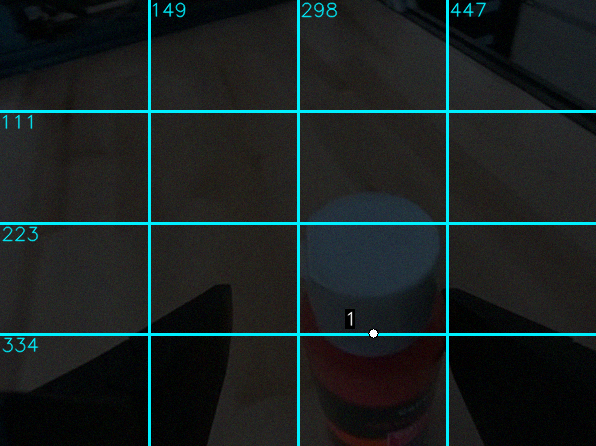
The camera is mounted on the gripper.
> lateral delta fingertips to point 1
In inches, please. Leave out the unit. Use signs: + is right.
0.2
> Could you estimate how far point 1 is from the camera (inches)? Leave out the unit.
3.2
